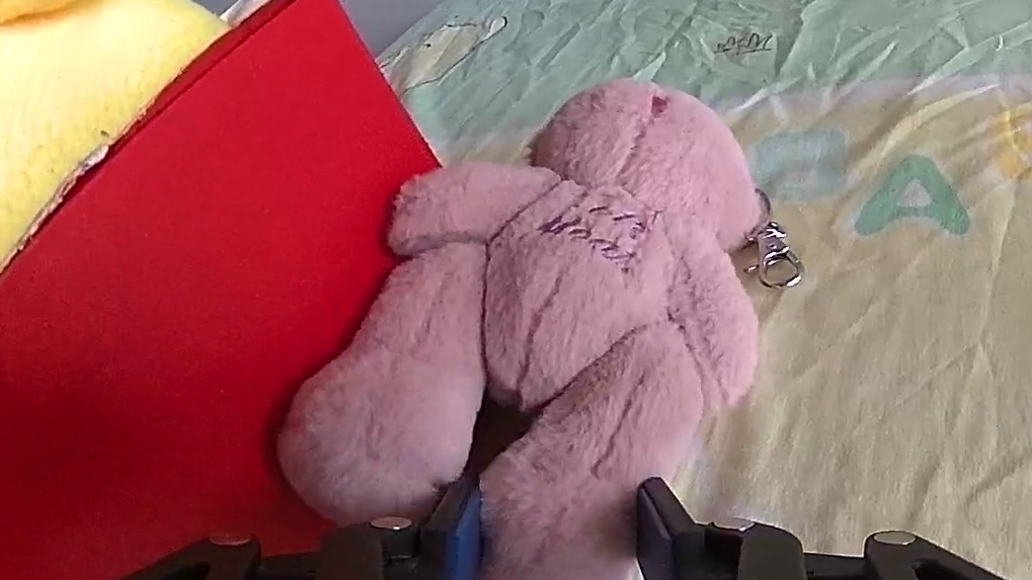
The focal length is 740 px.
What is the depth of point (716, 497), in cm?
16.2
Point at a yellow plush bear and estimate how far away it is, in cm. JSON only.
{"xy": [73, 44], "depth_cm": 12.3}
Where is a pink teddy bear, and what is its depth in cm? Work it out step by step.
Location: (572, 286)
Endpoints: (388, 237), (701, 415)
Size in the image = √((701 − 388)² + (415 − 237)²) = 360 px
Actual size ≈ 8.6 cm
Distance = focal length × actual size ÷ size in the image = 740 × 8.6 ÷ 360 = 17.7 cm
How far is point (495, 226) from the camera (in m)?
0.179
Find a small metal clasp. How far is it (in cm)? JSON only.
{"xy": [775, 268], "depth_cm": 20.6}
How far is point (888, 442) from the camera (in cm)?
15.1
